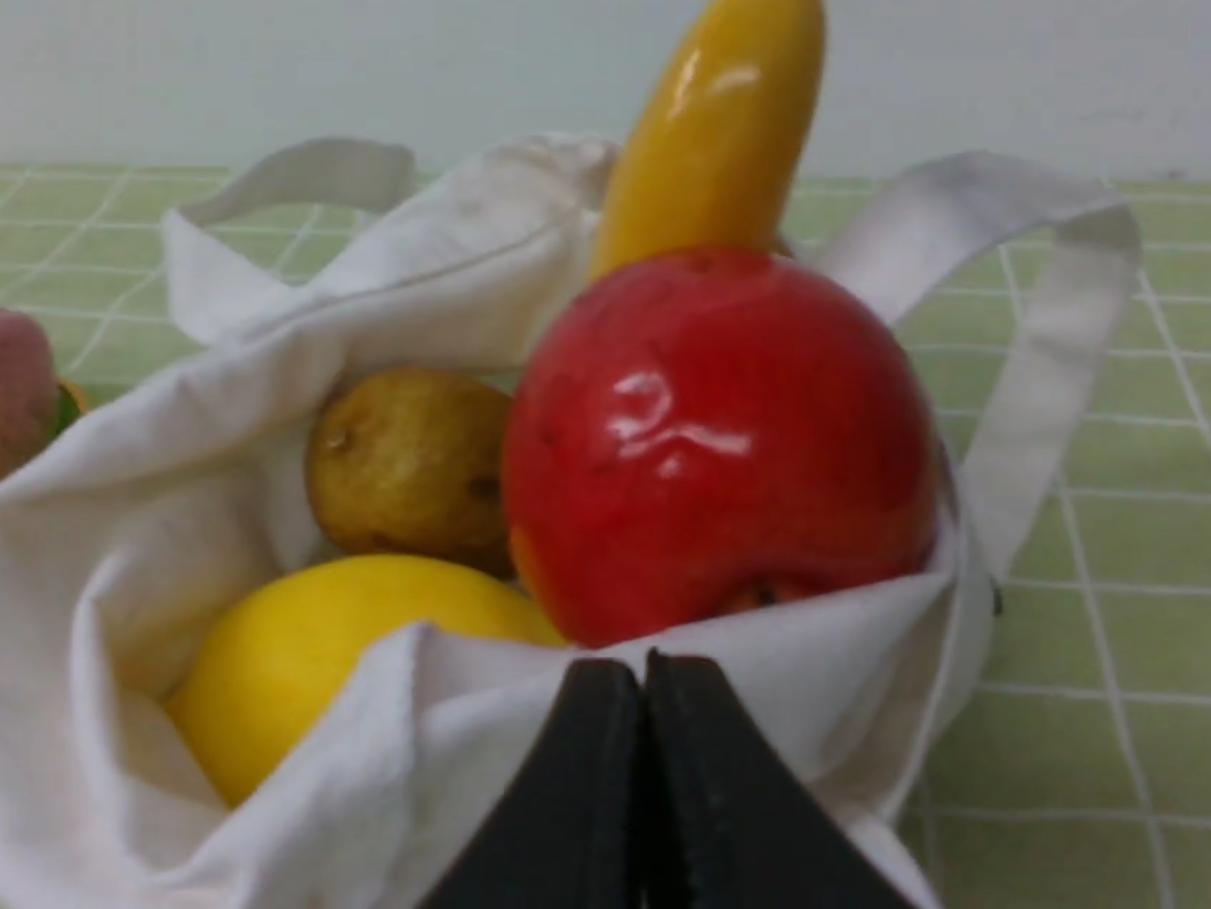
For the red apple at pixel column 722, row 453, is its width over 15cm? Yes or no?
=> no
Which one's further back, the brown fruit at pixel column 404, row 453 or the red apple at pixel column 722, row 453?
=> the brown fruit
Estimate how far from the lens the bag at pixel column 149, row 520 is.
=> 27.2cm
